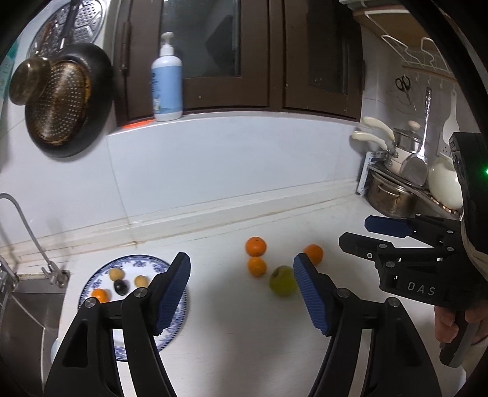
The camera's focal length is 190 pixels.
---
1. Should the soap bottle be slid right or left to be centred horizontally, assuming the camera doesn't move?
right
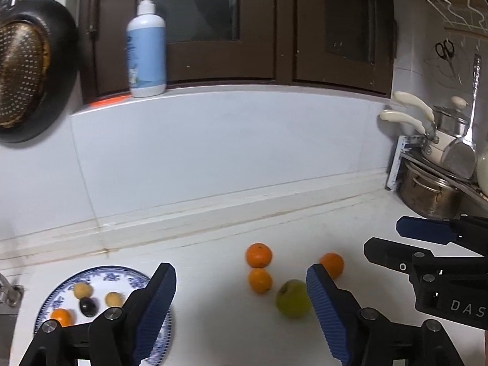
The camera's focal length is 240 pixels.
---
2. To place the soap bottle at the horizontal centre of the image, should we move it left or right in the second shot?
right
